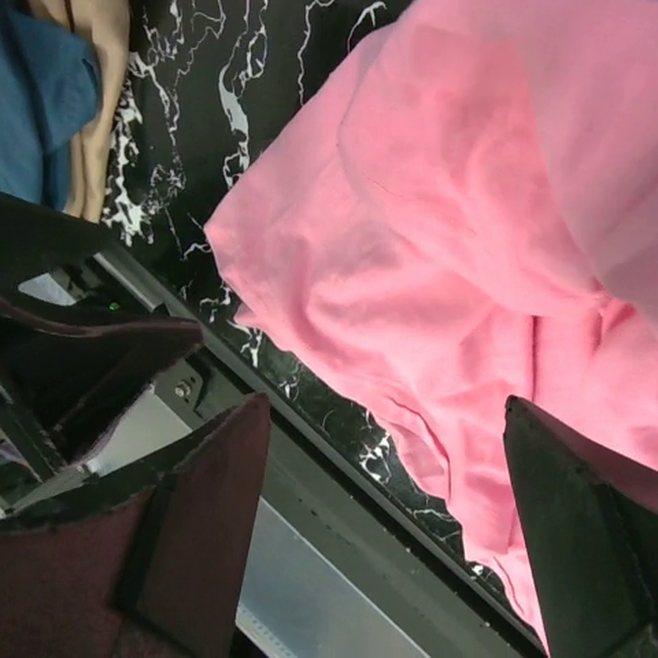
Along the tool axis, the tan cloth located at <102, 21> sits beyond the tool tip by 0.231 meters.
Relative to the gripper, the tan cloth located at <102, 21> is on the left.
